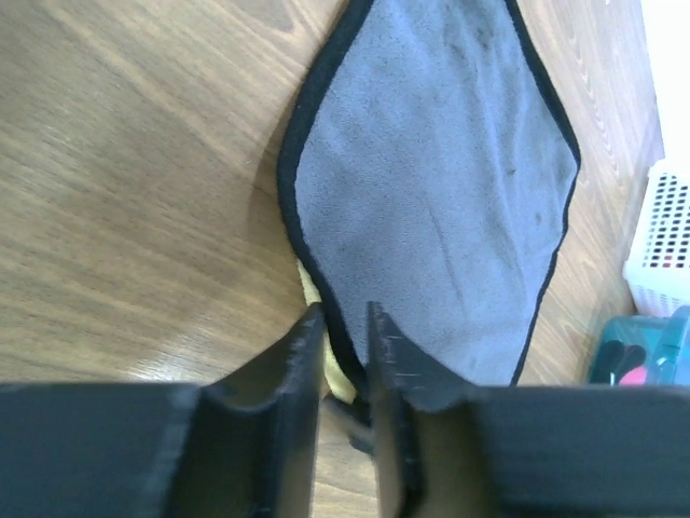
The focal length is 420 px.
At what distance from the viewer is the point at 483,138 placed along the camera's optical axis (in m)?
0.275

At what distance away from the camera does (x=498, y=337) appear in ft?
1.057

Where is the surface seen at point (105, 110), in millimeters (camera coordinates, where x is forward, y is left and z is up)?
(125, 73, 43)

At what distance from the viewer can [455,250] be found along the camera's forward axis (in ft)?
0.875

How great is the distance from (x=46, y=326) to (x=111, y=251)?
0.028 metres

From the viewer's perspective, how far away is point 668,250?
0.537 metres

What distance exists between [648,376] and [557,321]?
15.3 centimetres

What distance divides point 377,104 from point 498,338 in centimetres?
20.8

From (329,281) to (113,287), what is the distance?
3.54 inches

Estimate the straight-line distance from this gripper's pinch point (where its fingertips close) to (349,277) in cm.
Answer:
5.6

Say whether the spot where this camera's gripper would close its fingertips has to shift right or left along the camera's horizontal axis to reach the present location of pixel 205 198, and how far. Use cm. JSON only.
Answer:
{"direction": "left", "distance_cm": 4.9}

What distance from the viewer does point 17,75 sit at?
110 millimetres

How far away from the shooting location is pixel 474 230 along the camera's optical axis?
0.281 m

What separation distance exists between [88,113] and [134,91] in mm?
15

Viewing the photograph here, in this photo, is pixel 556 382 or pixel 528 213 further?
pixel 556 382

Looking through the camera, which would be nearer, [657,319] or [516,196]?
[516,196]

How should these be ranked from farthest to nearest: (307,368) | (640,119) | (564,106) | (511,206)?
1. (640,119)
2. (564,106)
3. (511,206)
4. (307,368)

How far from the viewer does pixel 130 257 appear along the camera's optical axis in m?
0.134

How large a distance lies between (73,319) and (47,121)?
57 mm

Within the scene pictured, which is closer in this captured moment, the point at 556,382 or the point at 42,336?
the point at 42,336

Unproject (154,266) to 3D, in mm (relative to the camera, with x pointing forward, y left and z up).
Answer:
(140, 65, -3)

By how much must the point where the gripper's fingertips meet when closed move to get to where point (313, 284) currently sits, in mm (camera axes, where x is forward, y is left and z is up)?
(34, 13, 5)

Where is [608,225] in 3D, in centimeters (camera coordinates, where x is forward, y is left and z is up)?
(50.1, -31.4, 3.7)

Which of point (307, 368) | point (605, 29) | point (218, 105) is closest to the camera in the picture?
point (307, 368)

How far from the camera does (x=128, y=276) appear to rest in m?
0.135

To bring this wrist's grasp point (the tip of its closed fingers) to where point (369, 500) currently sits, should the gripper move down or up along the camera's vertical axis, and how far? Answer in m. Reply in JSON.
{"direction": "down", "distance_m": 0.122}

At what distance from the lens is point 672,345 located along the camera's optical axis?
0.454 metres
